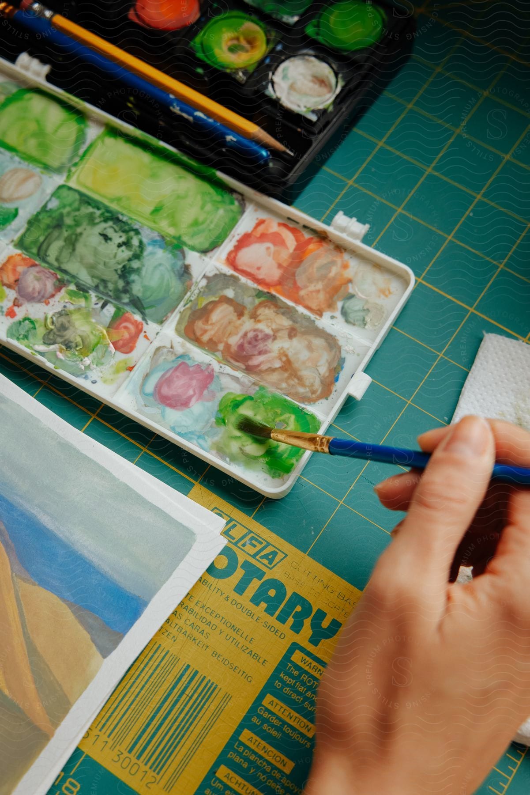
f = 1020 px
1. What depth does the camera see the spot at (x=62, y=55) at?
39.4 cm
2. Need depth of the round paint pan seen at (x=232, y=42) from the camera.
39.0 cm
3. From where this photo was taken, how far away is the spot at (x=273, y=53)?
38.6 cm
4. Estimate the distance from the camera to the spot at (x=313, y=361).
36.8 cm
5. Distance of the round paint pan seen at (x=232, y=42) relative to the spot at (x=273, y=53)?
1.7 cm
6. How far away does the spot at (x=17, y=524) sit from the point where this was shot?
35.7 cm
